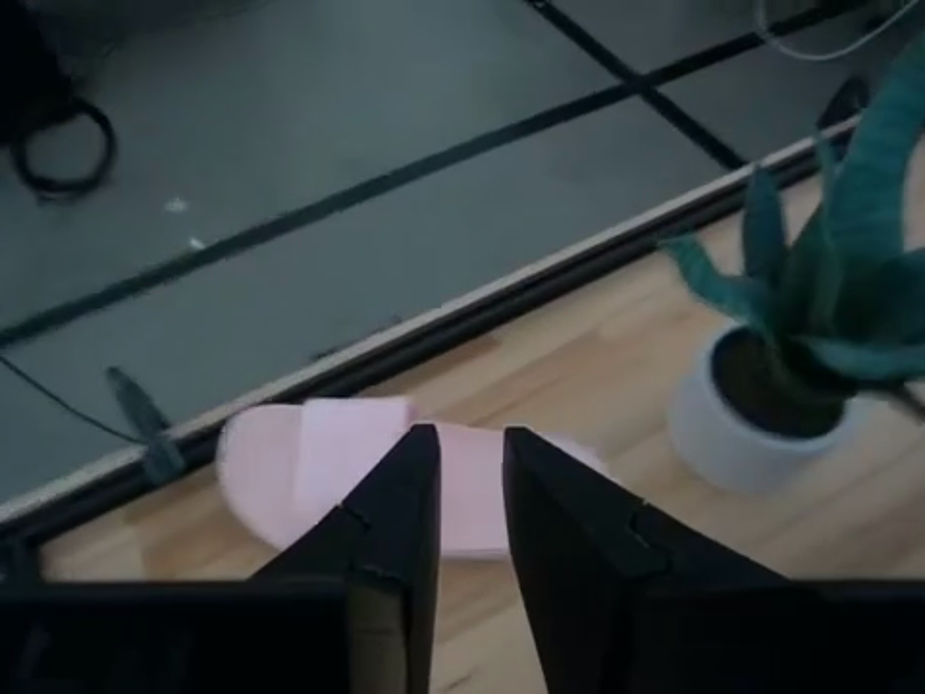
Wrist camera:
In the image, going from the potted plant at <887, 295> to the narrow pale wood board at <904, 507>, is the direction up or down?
Down.
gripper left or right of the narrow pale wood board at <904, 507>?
Left.
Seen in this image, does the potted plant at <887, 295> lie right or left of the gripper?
Right.
